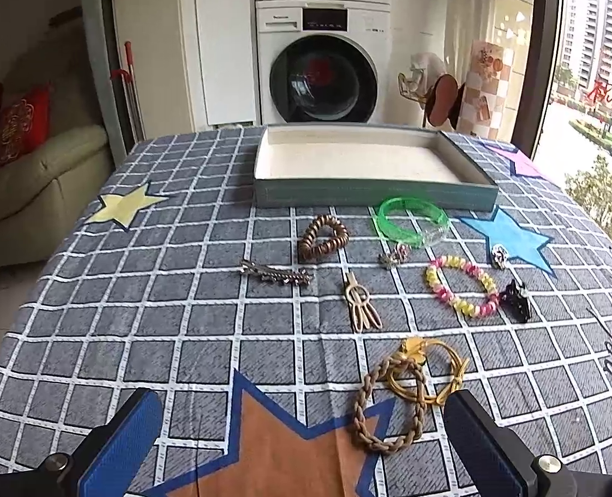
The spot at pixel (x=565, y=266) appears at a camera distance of 0.30 m.
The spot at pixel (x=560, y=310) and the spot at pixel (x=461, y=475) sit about 0.19 m from each other.
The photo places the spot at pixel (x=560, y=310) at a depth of 0.25 m.
